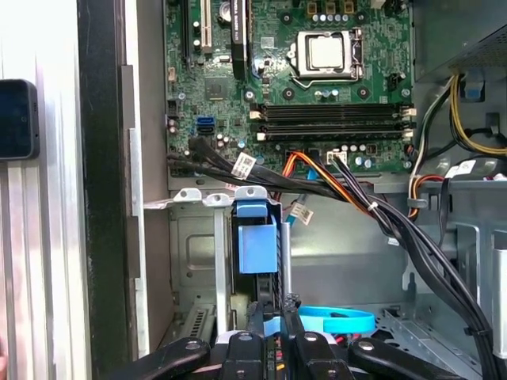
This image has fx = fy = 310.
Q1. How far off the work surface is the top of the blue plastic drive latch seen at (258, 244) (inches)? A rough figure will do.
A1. Its top is 6 in up.

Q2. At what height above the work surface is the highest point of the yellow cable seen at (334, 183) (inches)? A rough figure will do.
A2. Its top is 3 in up.

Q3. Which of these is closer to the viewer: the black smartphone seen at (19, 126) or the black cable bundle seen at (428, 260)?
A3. The closer one is the black cable bundle.

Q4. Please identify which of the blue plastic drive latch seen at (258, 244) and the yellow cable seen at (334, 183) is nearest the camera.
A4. The blue plastic drive latch is in front.

